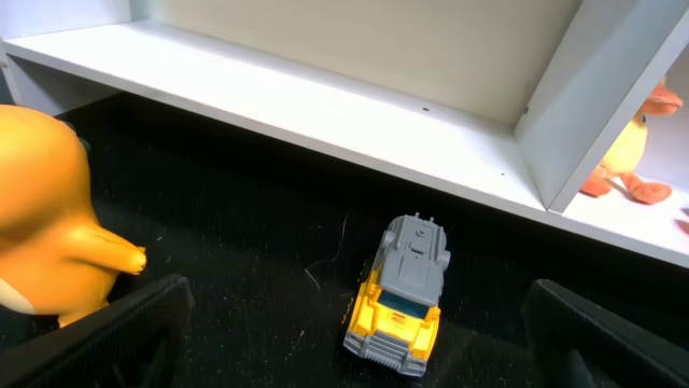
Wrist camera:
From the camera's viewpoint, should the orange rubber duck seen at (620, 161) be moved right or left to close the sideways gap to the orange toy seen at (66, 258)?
left
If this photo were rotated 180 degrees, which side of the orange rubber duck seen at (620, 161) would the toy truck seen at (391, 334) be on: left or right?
right
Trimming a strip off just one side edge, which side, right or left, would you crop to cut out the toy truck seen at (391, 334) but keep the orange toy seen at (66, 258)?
right
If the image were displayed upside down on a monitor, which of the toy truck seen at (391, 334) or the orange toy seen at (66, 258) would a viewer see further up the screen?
the toy truck
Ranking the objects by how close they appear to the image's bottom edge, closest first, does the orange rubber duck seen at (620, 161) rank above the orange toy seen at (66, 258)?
no
